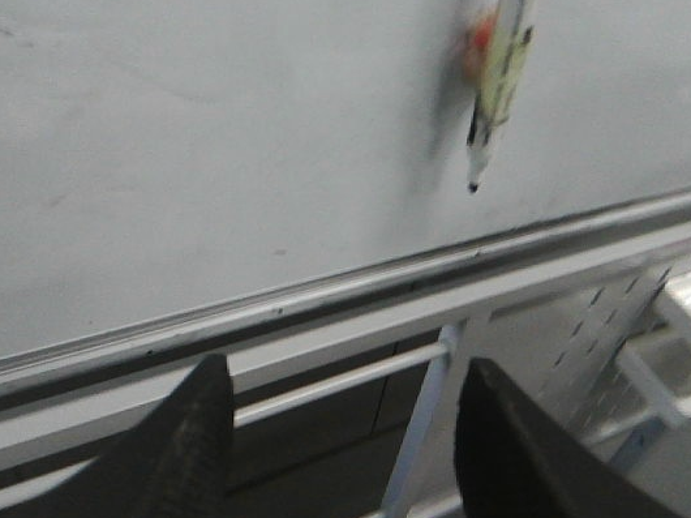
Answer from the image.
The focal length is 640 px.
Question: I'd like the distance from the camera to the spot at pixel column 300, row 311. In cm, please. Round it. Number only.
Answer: 33

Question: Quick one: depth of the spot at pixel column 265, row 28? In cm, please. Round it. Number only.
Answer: 21

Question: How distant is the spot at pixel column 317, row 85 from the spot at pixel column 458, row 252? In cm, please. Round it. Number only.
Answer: 16

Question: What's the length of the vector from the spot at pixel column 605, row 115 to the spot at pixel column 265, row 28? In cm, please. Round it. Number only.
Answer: 21

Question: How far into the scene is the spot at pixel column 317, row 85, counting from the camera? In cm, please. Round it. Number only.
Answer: 24

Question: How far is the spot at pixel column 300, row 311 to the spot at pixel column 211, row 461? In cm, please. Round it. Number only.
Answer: 23

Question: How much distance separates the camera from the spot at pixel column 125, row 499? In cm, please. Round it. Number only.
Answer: 7

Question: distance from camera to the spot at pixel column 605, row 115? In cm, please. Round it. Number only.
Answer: 34

